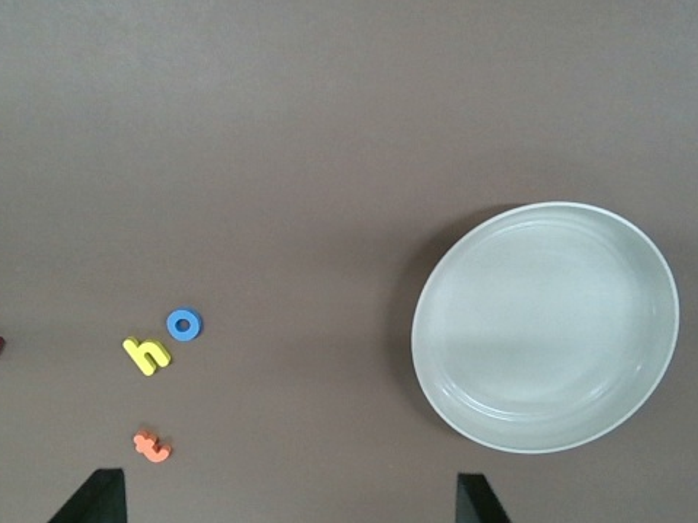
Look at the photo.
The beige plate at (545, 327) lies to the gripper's right.
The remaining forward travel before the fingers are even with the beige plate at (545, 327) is 27.2 cm.
